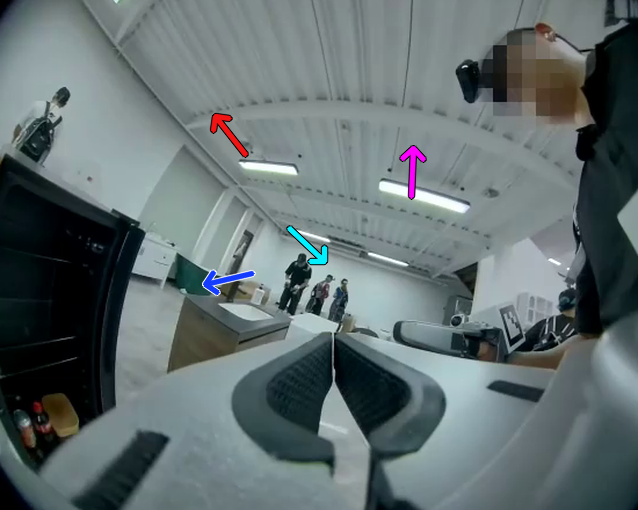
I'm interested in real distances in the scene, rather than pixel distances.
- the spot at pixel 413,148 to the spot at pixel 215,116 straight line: 2.80 m
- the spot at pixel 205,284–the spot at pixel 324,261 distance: 2.98 m
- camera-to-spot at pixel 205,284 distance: 3.40 m
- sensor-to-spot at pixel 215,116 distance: 1.99 m
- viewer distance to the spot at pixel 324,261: 4.87 m
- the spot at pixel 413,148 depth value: 1.66 m
